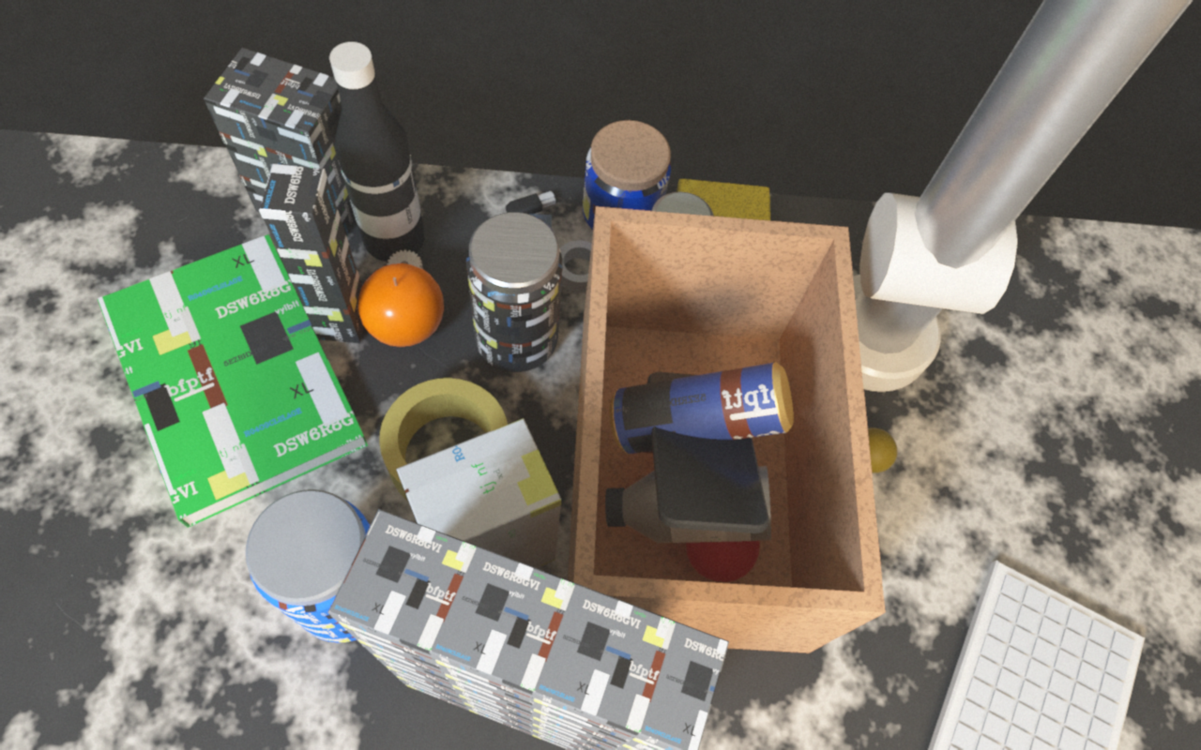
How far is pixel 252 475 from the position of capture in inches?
28.24

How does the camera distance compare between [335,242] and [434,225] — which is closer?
[335,242]

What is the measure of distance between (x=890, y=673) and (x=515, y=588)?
0.420 metres

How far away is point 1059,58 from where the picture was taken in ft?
1.644

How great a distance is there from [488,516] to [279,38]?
1.706 m

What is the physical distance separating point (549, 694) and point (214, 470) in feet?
1.427

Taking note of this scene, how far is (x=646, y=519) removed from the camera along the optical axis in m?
0.649

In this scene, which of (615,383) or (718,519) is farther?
(615,383)

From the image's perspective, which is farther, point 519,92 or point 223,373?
point 519,92

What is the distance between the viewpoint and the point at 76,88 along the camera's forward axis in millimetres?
1818

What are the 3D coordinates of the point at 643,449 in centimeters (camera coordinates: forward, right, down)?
(68.0, 3.3, 5.8)

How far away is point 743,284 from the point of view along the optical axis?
0.749 metres

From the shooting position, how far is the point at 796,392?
2.495 ft

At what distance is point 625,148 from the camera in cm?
80.2

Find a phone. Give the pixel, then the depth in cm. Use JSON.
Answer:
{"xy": [706, 480], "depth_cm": 62.5}

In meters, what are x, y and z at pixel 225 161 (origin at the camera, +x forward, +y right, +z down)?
(0.881, -0.379, -0.216)

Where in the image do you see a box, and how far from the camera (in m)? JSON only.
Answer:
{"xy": [489, 495], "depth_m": 0.578}

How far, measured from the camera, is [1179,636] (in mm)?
738

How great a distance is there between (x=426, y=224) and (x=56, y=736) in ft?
1.720
